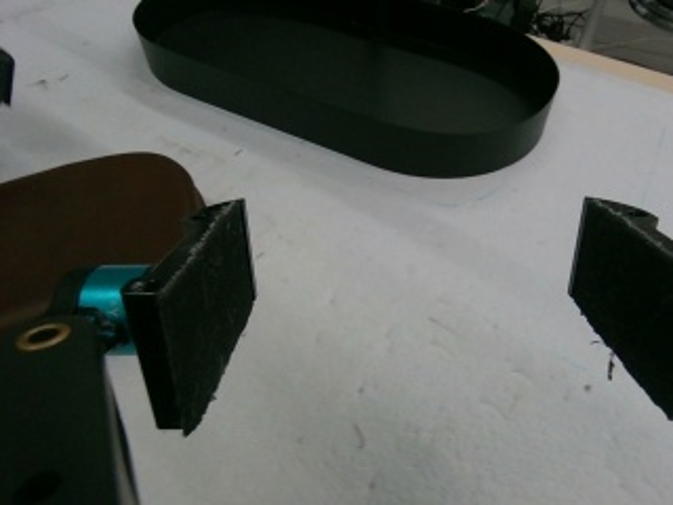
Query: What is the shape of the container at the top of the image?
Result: An elongated oval with rounded ends
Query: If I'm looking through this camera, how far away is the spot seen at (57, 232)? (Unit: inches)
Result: 8.1 in
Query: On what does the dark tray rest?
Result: On a white surface
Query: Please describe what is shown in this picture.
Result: Two black gripper fingers extend over a scuffed white work surface, with a dark, rounded tray beyond them and a brown object with a rounded corner at the left.
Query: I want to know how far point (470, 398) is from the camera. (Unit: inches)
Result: 6.6 in
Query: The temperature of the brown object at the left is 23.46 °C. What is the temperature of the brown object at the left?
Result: 23.46 °C
